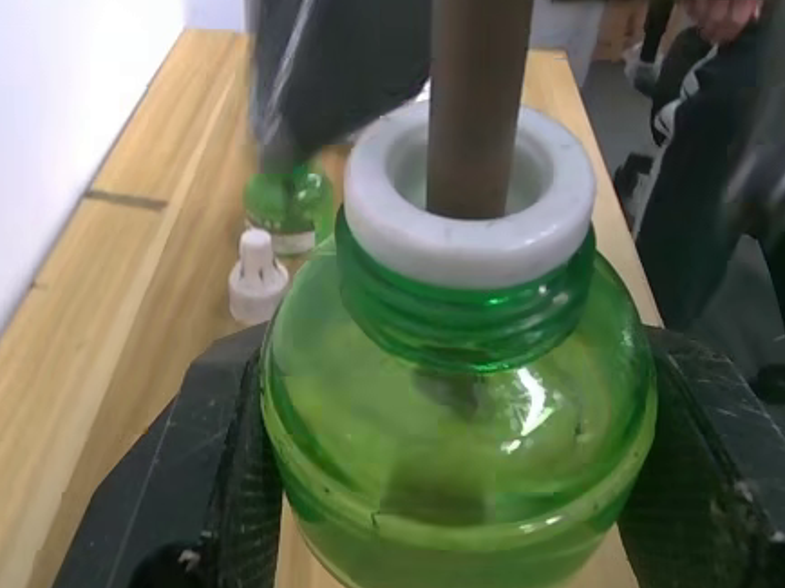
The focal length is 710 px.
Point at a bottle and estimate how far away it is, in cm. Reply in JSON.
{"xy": [458, 366], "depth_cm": 6.2}
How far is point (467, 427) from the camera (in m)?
0.064
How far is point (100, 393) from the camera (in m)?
0.286
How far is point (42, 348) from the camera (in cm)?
29.9
